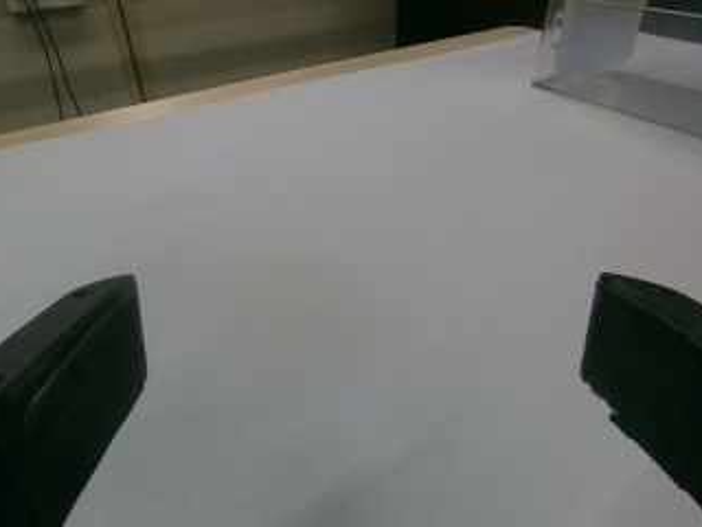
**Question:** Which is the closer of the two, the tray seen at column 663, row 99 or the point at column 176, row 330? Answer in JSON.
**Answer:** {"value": "point at column 176, row 330"}

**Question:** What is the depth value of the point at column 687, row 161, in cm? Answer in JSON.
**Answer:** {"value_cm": 32.4}

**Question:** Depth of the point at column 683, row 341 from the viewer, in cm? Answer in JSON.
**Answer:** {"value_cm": 7.2}

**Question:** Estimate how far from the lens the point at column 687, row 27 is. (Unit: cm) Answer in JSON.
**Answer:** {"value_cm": 33.9}

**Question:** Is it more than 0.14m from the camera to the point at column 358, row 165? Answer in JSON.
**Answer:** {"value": true}

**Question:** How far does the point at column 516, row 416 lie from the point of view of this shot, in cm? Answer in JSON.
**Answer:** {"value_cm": 17.3}

